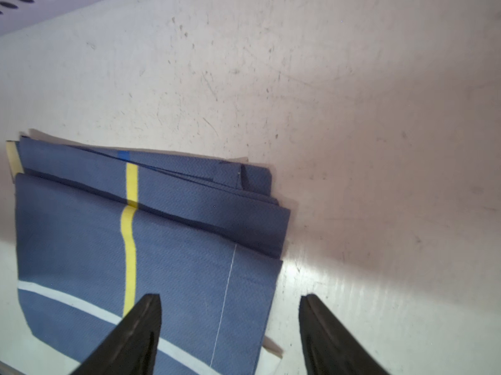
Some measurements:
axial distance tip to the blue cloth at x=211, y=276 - 3.7 centimetres
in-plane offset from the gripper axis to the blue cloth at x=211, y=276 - 1.7 centimetres to the left / 2.3 centimetres down
